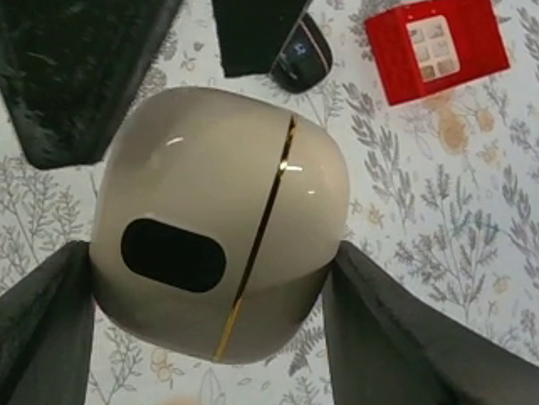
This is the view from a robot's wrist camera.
Prompt: What's the minimum gripper opening that fits around the beige oval case near [222, 202], in inches?
Response: 1.7

Prompt: What is the depth value of the beige oval case near [222, 202], in inches?
Response: 4.8

